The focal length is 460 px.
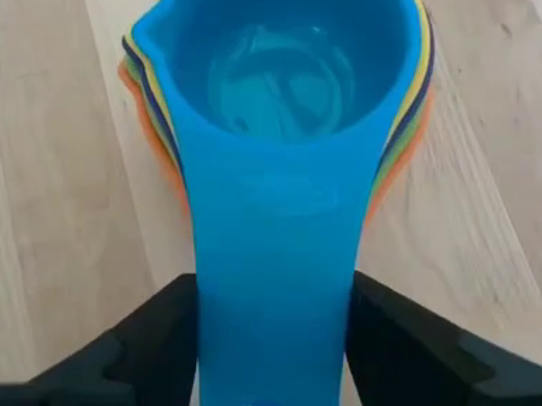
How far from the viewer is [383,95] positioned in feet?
0.40

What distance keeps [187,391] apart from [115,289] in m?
0.09

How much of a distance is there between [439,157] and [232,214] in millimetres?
120

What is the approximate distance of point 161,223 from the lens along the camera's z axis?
172 millimetres

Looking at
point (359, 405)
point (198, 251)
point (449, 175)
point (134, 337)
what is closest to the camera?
point (134, 337)

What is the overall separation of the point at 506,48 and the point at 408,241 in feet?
0.32

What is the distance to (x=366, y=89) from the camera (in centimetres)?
12.8

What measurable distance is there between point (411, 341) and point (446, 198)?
127 mm

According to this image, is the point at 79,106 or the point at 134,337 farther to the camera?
the point at 79,106

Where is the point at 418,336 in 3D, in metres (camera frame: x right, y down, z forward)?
(0.023, 0.021, 0.073)

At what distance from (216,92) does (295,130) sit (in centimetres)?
2.5

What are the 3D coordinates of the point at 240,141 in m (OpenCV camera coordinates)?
(-0.007, -0.014, 0.103)

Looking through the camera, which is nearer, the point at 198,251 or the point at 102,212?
the point at 198,251

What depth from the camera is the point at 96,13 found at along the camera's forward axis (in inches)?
7.45

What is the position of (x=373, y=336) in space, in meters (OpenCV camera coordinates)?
(0.019, 0.025, 0.087)

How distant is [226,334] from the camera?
10.3 centimetres

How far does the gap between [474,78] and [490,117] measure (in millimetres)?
18

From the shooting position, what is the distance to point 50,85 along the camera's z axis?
0.589ft

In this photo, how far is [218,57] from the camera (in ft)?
0.42

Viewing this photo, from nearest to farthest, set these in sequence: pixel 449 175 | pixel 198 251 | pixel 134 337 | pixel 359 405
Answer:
pixel 134 337 < pixel 198 251 < pixel 359 405 < pixel 449 175

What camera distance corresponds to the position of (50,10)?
187 millimetres

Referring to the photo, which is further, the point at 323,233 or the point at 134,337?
the point at 323,233

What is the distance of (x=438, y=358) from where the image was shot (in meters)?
0.07
